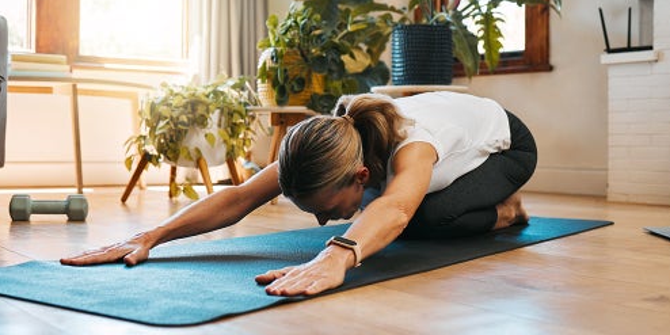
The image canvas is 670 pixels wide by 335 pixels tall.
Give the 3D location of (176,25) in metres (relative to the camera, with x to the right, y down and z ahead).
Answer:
(-1.01, -0.91, 5.18)

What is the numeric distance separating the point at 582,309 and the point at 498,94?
327 cm

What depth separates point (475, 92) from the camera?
184 inches

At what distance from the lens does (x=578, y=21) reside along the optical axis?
419cm

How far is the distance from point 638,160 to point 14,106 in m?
3.26

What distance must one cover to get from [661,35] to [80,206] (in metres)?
2.57

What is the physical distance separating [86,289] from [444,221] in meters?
1.07

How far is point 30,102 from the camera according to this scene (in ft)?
14.8

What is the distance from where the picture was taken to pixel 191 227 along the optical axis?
1.84 m

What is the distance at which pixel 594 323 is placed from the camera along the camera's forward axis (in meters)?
1.25

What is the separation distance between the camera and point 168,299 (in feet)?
4.40

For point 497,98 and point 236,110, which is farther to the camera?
point 497,98

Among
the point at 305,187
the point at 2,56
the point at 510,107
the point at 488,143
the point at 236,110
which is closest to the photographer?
the point at 305,187

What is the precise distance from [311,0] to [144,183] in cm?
146

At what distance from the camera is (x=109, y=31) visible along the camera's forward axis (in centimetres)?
488

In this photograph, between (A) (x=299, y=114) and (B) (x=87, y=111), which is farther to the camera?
(B) (x=87, y=111)

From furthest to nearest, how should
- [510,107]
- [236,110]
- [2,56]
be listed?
1. [510,107]
2. [236,110]
3. [2,56]

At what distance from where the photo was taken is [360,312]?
129 cm

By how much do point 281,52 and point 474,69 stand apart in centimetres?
88

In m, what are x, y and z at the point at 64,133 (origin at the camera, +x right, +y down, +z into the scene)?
(-1.56, -0.20, 4.62)

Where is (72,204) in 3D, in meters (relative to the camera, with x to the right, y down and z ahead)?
(-0.87, 0.12, 2.67)

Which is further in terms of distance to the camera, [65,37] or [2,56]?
[65,37]

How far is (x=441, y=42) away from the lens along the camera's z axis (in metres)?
3.61
